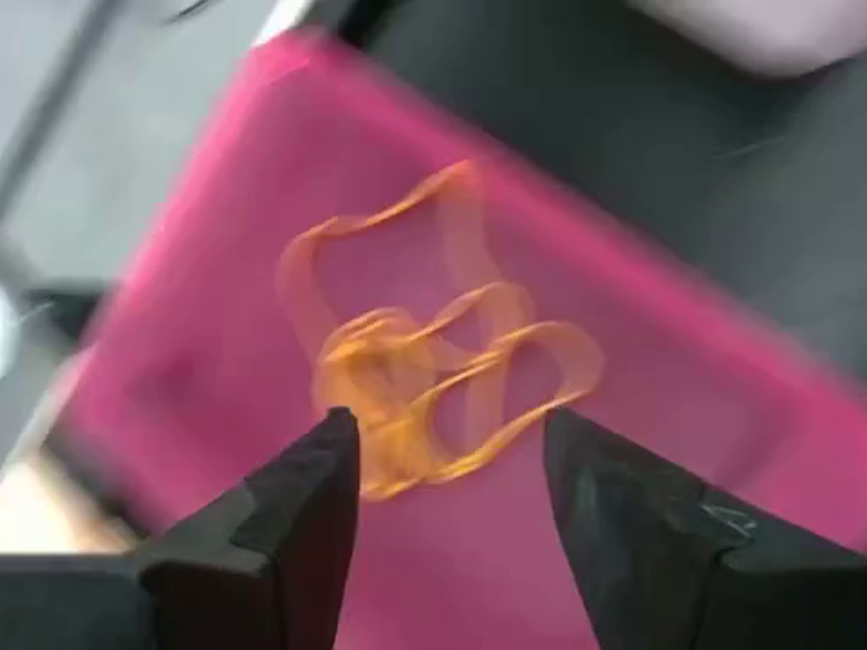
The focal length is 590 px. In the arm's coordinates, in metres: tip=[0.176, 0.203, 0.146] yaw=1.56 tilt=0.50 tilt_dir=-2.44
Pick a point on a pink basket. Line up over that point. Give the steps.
Pink basket: pixel (326, 141)
Where the gripper would land: (544, 381)
Gap right in the picture ≈ -0.094 m
Gap up in the picture ≈ 0.109 m
Picture right, in the arm's axes = (cos(yaw), sin(yaw)) = (cos(1.56), sin(1.56)) = (0.011, 1.000)
Picture up, in the arm's axes = (-sin(yaw), cos(yaw)) = (-1.000, 0.011)
Move = gap right × picture right + gap up × picture up = -0.094 × (0.011, 1.000) + 0.109 × (-1.000, 0.011) = (-0.110, -0.093) m
New position = tip + move = (0.176, 0.203) + (-0.110, -0.093) = (0.066, 0.110) m
Distance to move = √((-0.110)² + (-0.093)²) = 0.144 m
Lined up to begin with (within 0.02 m)? 0.144 ≥ 0.02, so no
